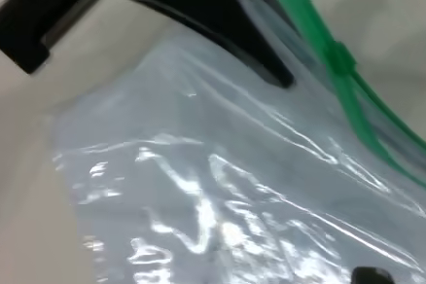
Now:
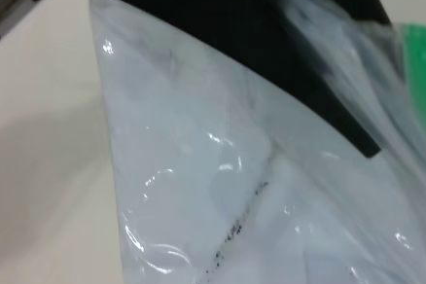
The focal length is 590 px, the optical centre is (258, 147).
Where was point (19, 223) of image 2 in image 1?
out of view
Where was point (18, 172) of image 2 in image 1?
out of view
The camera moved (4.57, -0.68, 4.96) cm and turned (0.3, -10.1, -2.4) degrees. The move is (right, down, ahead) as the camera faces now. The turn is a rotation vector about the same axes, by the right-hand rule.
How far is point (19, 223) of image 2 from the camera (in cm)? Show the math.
Match in image 1: out of view, so can't triangulate
Depth ≈ 37.6 cm
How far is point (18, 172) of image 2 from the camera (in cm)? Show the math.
Match in image 1: out of view, so can't triangulate
Depth ≈ 39.3 cm
